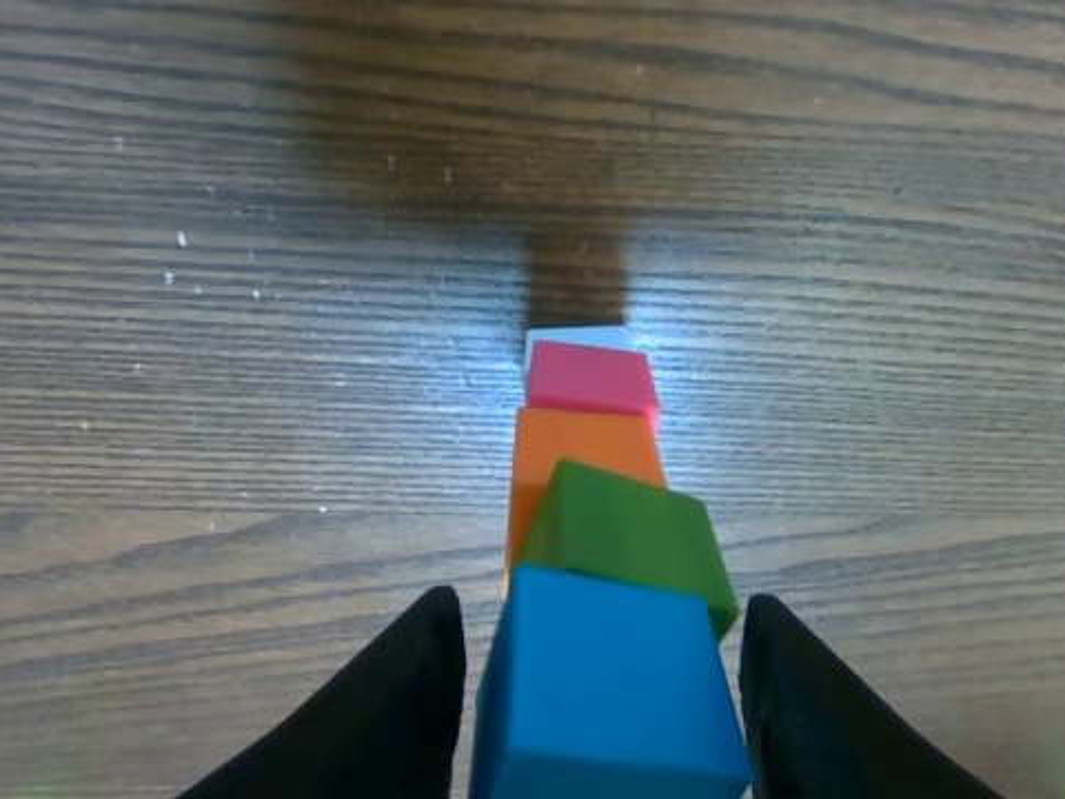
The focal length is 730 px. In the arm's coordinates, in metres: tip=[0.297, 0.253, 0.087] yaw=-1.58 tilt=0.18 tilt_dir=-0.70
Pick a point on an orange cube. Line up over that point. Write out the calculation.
Orange cube: pixel (604, 440)
Spot straight below the gripper: (585, 349)
Error right in the image ≈ 0.002 m
Error up in the image ≈ 0.005 m (measured in the arm's xy plane; from this camera angle, the point appears below the landing spot)
Image right, in the arm's axes = (cos(yaw), sin(yaw)) = (cos(-1.58), sin(-1.58)) = (-0.009, -1.000)
Image up, in the arm's axes = (-sin(yaw), cos(yaw)) = (1.000, -0.009)
Move = error right × image right + error up × image up = 0.002 × (-0.009, -1.000) + 0.005 × (1.000, -0.009) = (0.005, -0.002) m
Target = tip + move = (0.297, 0.253) + (0.005, -0.002) = (0.302, 0.251) m
Length of the move = √(0.005² + (-0.002)²) = 0.005 m
Lined up before the move (within 0.02 m)? 0.005 < 0.02, so yes
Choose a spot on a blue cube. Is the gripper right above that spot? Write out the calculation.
Blue cube: pixel (609, 722)
Spot straight below the gripper: (585, 349)
Error right in the image ≈ -0.001 m
Error up in the image ≈ 0.008 m (measured in the arm's xy plane; from this camera angle, the point appears below the landing spot)
Image right, in the arm's axes = (cos(yaw), sin(yaw)) = (cos(-1.58), sin(-1.58)) = (-0.009, -1.000)
Image up, in the arm's axes = (-sin(yaw), cos(yaw)) = (1.000, -0.009)
Move = error right × image right + error up × image up = -0.001 × (-0.009, -1.000) + 0.008 × (1.000, -0.009) = (0.008, 0.001) m
Target = tip + move = (0.297, 0.253) + (0.008, 0.001) = (0.305, 0.254) m
Length of the move = √(0.008² + 0.001²) = 0.008 m
Lined up (within 0.02 m)? 0.008 < 0.02, so yes
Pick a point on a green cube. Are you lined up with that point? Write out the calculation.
Green cube: pixel (624, 531)
Spot straight below the gripper: (585, 349)
Error right in the image ≈ 0.003 m
Error up in the image ≈ 0.009 m (measured in the arm's xy plane; from this camera angle, the point appears below the landing spot)
Image right, in the arm's axes = (cos(yaw), sin(yaw)) = (cos(-1.58), sin(-1.58)) = (-0.009, -1.000)
Image up, in the arm's axes = (-sin(yaw), cos(yaw)) = (1.000, -0.009)
Move = error right × image right + error up × image up = 0.003 × (-0.009, -1.000) + 0.009 × (1.000, -0.009) = (0.009, -0.003) m
Target = tip + move = (0.297, 0.253) + (0.009, -0.003) = (0.306, 0.250) m
Length of the move = √(0.009² + (-0.003)²) = 0.009 m
Lined up (within 0.02 m)? 0.009 < 0.02, so yes
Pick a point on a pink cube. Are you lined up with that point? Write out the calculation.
Pink cube: pixel (589, 378)
Spot straight below the gripper: (585, 349)
Error right in the image ≈ 0.000 m
Error up in the image ≈ 0.008 m (measured in the arm's xy plane; from this camera angle, the point appears below the landing spot)
Image right, in the arm's axes = (cos(yaw), sin(yaw)) = (cos(-1.58), sin(-1.58)) = (-0.009, -1.000)
Image up, in the arm's axes = (-sin(yaw), cos(yaw)) = (1.000, -0.009)
Move = error right × image right + error up × image up = 0.000 × (-0.009, -1.000) + 0.008 × (1.000, -0.009) = (0.008, 0.000) m
Target = tip + move = (0.297, 0.253) + (0.008, 0.000) = (0.305, 0.253) m
Length of the move = √(0.008² + 0.000²) = 0.008 m
Lined up (within 0.02 m)? 0.008 < 0.02, so yes
